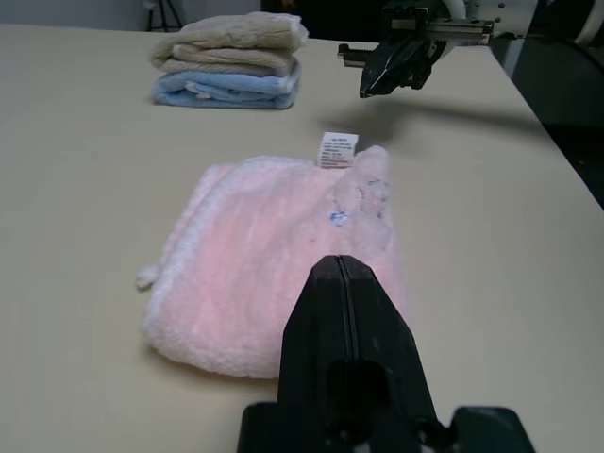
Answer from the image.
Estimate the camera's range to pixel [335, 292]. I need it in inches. The camera is 3.7 inches from pixel [335, 292].
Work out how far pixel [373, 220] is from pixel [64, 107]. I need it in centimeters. Around 44.6 centimeters.
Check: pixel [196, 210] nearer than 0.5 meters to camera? yep
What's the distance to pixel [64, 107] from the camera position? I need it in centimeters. I'd estimate 45.7 centimeters.
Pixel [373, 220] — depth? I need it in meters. 0.203 meters or so.
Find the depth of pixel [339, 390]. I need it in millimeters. Pixel [339, 390] sits about 76 millimeters away.
